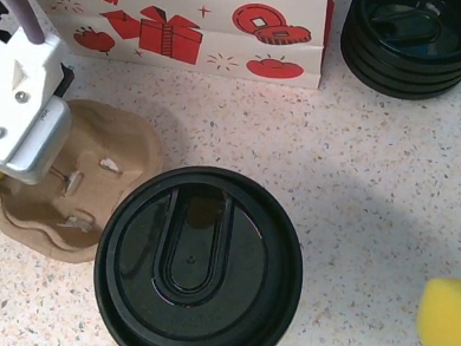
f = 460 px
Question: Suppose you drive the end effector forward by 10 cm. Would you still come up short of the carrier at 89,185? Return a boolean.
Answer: true

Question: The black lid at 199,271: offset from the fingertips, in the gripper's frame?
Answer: right: 0.2 cm, down: 6.0 cm, forward: 7.4 cm

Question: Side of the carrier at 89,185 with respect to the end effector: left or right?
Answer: left

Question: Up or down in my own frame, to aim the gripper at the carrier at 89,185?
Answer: down

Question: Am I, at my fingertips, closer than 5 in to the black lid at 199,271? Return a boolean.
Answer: true

